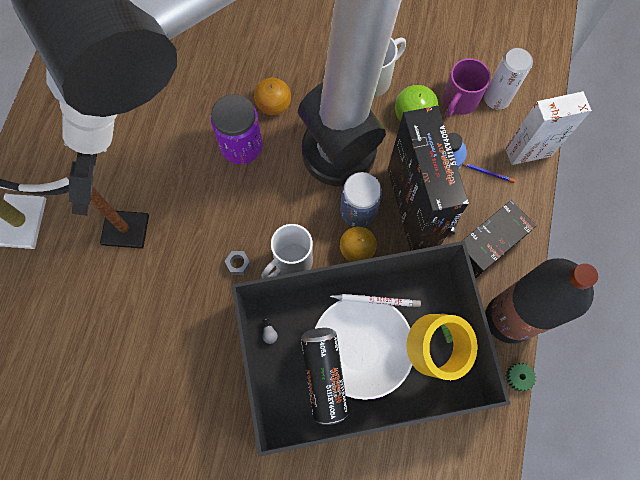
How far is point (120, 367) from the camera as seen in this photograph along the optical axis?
3.357 ft

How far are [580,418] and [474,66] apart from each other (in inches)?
33.25

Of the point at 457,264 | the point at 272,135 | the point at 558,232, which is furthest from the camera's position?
the point at 558,232

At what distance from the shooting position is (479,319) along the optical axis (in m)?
0.950

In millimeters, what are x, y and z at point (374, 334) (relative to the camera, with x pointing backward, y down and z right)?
(-1008, 159, 92)

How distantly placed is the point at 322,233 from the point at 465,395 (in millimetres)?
374

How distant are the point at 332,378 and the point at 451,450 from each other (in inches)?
10.71

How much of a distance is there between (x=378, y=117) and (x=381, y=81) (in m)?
0.071

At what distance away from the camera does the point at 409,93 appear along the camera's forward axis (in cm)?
110.6

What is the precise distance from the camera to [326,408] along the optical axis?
874 mm

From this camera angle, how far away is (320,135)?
1.003 m

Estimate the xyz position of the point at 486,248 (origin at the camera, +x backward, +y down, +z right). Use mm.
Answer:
(-1015, 14, 281)

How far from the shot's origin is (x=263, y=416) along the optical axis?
0.998 meters

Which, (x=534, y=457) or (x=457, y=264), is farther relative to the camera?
(x=534, y=457)

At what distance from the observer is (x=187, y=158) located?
3.743ft

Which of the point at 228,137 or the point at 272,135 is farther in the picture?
the point at 272,135

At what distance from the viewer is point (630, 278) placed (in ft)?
4.253

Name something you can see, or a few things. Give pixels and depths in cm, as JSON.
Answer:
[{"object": "nut", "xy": [234, 256], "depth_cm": 106.9}, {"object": "gear", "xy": [516, 379], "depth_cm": 100.2}]
